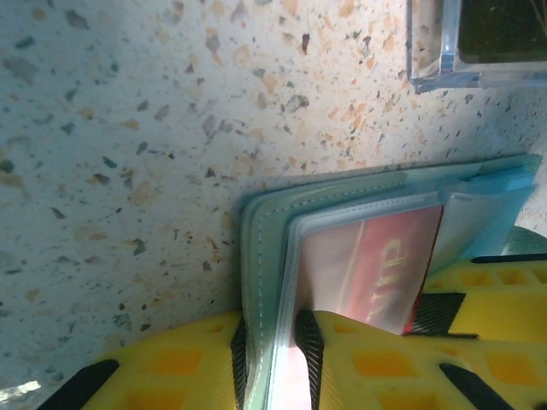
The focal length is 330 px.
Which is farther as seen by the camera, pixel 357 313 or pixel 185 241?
pixel 357 313

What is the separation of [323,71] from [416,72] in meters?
0.033

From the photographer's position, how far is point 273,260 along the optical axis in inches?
3.18

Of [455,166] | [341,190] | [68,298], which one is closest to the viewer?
[68,298]

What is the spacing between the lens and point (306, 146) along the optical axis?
3.11 inches

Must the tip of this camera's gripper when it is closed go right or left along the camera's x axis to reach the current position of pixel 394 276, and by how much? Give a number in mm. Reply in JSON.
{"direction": "right", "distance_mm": 38}

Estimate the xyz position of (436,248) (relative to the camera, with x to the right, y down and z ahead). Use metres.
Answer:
(0.061, 0.017, 0.125)

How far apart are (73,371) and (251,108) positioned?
6.6 cm

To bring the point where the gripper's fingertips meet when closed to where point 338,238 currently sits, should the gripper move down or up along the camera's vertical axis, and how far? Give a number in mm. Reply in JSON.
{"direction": "up", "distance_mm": 25}

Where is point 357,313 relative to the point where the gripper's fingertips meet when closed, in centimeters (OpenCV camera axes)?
(2.5, 0.0, 1.2)

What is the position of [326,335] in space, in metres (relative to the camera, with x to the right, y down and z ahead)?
(0.012, 0.029, 0.073)

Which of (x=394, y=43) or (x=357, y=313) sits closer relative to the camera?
(x=394, y=43)

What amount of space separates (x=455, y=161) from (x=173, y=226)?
104 millimetres

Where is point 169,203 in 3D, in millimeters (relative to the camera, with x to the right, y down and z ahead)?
(-20, 0, 66)

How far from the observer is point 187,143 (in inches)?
2.46

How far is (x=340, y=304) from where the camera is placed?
0.323 ft

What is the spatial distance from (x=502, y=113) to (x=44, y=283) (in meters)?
0.153

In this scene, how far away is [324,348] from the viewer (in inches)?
2.68

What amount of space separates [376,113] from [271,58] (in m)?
0.036

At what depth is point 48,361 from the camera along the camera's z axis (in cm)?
6.5

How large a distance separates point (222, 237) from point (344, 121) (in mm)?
41

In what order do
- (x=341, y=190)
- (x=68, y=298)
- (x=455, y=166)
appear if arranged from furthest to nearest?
(x=455, y=166) → (x=341, y=190) → (x=68, y=298)

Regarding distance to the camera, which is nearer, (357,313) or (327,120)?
(327,120)

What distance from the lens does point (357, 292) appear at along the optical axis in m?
0.101

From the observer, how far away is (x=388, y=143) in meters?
0.095

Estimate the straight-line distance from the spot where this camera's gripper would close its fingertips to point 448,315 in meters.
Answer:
0.068

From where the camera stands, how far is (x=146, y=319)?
7.4cm
